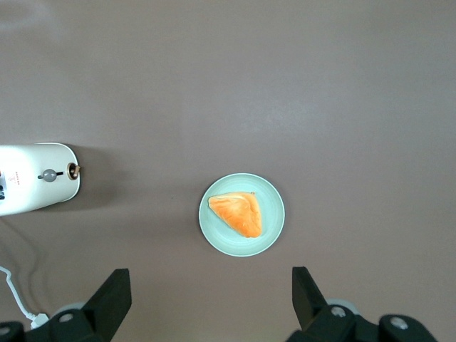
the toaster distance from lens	19.7 in
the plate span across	7.9 in
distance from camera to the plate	25.3 in
